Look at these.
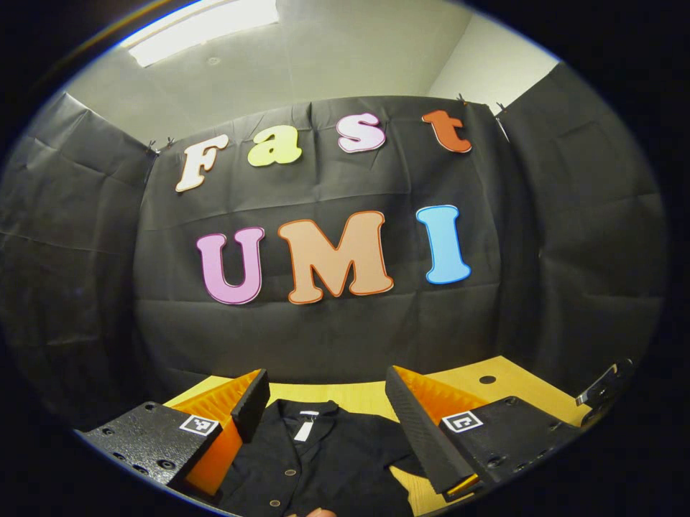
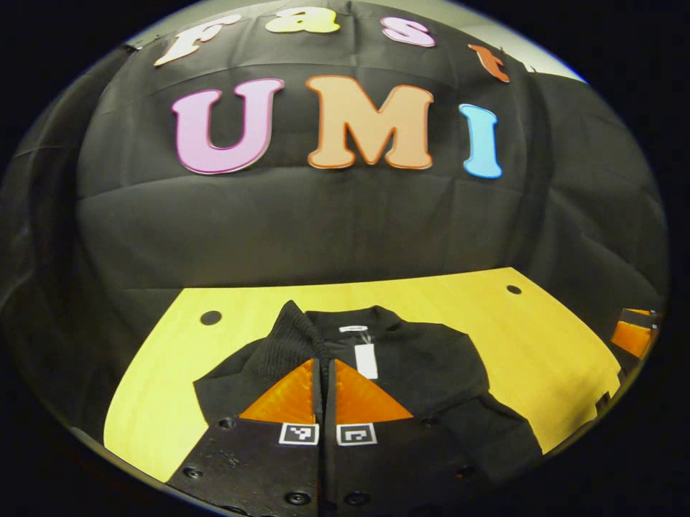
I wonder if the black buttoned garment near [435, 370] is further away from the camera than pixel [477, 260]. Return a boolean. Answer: False
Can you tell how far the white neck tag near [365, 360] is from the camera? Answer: I'd say 0.325 m.
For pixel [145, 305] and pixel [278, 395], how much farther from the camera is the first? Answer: Close to 0.436 m.
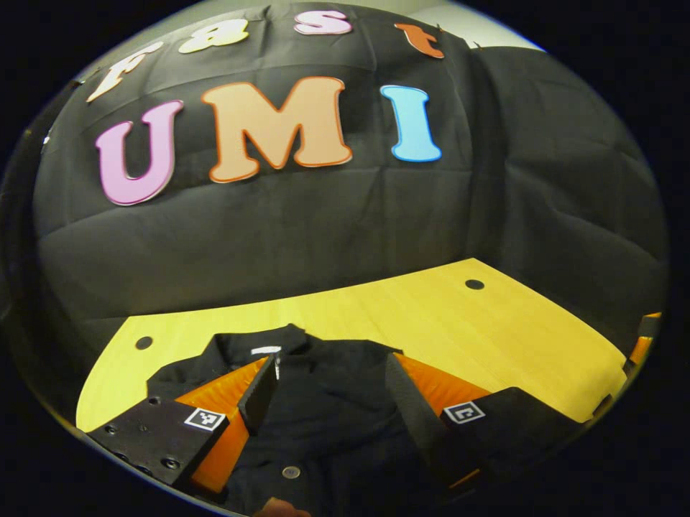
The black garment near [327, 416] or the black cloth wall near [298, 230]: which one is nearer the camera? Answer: The closer one is the black garment.
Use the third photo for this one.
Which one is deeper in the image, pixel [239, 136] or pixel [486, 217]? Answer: Pixel [486, 217] is the farther one.
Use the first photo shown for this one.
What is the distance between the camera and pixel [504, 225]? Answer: About 0.672 m from the camera.
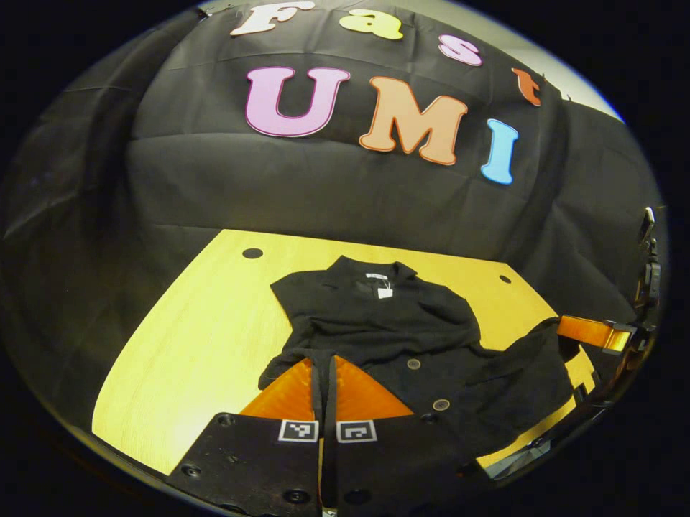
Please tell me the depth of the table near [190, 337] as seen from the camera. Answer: Maybe 0.274 m.
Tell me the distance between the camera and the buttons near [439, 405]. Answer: I'd say 0.230 m.
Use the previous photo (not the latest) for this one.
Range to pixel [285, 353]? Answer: I'd say 0.303 m.
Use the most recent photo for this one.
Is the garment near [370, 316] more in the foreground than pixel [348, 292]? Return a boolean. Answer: True
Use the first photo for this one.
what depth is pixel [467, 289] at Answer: Around 0.663 m.
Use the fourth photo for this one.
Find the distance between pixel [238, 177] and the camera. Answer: That's 0.592 m.
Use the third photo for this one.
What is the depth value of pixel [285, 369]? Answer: It's about 0.280 m away.
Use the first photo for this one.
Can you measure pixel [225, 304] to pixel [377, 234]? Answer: About 0.588 m.
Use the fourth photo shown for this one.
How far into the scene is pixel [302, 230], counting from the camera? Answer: I'd estimate 0.711 m.
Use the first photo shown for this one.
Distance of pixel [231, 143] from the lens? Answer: Pixel [231, 143] sits about 0.802 m away.
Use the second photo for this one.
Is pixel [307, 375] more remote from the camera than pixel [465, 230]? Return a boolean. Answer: False
